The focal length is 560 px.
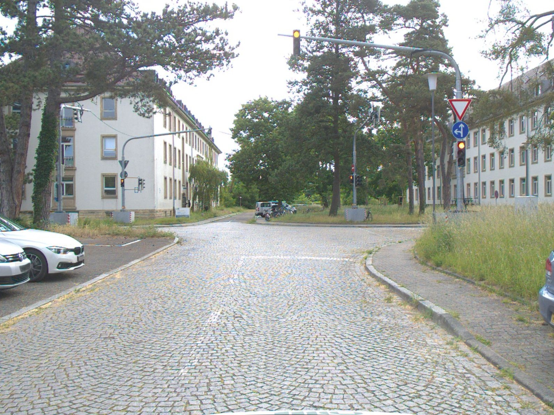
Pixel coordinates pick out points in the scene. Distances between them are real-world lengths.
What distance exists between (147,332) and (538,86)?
1998cm

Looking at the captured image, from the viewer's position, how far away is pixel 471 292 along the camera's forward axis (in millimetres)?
9074

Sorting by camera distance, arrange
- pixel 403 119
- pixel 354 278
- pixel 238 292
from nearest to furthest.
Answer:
pixel 238 292, pixel 354 278, pixel 403 119

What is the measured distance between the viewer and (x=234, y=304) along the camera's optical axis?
340 inches

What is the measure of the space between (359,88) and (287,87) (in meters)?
7.04

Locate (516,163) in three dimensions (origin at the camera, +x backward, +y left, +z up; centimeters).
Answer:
(-6577, -2840, 504)

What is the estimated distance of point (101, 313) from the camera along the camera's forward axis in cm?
828

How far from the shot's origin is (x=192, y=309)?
837cm

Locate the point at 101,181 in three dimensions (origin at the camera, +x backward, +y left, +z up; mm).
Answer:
(-52443, 16377, 2354)

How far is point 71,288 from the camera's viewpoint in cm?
1115

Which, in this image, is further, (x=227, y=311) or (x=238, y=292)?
(x=238, y=292)

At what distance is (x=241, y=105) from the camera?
203 feet

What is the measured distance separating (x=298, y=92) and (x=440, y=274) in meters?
39.5

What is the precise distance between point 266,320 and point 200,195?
65.4m

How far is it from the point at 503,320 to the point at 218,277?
6415 mm

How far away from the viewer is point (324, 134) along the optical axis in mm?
47189

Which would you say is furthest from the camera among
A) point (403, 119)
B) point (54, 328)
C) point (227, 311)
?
point (403, 119)

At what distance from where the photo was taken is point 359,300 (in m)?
9.02

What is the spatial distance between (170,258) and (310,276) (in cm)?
627

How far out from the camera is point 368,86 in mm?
49417

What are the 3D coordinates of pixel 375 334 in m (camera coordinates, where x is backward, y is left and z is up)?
(-6.75, -1.19, -1.46)

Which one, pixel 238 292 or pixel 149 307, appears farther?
pixel 238 292

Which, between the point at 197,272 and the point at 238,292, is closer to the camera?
the point at 238,292
